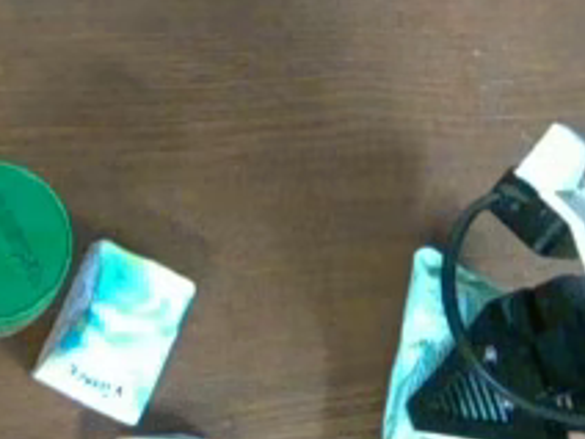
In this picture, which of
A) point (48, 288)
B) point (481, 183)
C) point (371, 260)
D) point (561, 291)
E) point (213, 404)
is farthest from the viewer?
point (481, 183)

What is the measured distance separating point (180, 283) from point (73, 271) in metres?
0.056

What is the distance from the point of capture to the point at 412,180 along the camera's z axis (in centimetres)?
51.4

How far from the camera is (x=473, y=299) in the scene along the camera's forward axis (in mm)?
481

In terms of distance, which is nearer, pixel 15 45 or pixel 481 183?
pixel 15 45

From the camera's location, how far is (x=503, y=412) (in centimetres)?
40.4

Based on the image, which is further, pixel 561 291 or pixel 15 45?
pixel 15 45

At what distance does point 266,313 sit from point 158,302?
69 mm

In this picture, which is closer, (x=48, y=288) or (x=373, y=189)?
(x=48, y=288)

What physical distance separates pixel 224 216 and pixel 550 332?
0.171 metres

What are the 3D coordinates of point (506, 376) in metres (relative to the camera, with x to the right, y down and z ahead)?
(0.089, 0.067, 0.395)

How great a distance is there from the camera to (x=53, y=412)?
421 millimetres

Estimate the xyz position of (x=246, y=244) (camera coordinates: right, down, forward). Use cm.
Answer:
(-2.5, 1.3, 47.3)

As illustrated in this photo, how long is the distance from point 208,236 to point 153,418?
0.098 m

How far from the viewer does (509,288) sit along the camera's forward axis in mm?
519

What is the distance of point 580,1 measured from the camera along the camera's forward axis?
1.898 feet

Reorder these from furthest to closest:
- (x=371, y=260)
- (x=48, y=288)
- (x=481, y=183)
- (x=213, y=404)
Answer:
(x=481, y=183)
(x=371, y=260)
(x=213, y=404)
(x=48, y=288)

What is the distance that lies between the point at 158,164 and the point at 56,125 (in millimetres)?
56

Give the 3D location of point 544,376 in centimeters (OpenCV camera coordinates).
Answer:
(10.4, 6.6, 39.0)

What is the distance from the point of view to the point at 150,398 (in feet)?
1.439

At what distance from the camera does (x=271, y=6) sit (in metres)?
0.507

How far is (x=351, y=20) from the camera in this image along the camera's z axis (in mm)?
522

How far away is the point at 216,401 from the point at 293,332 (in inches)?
2.17
